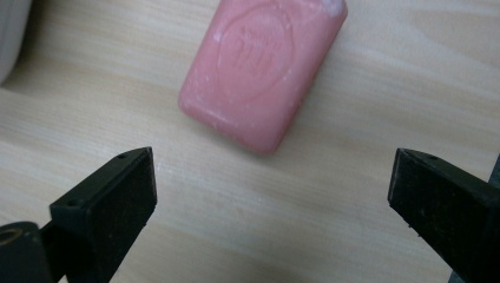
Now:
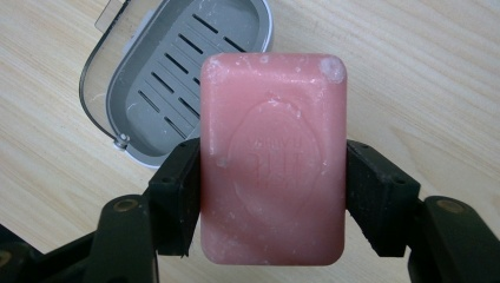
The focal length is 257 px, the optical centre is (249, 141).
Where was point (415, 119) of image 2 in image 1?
out of view
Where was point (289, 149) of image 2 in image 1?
moved
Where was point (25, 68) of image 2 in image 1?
out of view
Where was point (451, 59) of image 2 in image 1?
out of view
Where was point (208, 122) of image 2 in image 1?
moved
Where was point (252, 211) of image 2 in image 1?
moved
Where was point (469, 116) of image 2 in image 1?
out of view
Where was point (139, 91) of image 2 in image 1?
out of view
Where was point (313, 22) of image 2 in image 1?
out of view
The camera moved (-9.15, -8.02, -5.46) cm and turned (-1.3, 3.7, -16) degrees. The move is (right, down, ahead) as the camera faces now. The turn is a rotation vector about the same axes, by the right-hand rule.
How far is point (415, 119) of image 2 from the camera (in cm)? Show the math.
Match in image 1: out of view, so can't triangulate
Estimated depth ≈ 18.8 cm
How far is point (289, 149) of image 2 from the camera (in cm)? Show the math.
Match in image 1: it moved, so can't triangulate
Estimated depth ≈ 8.3 cm
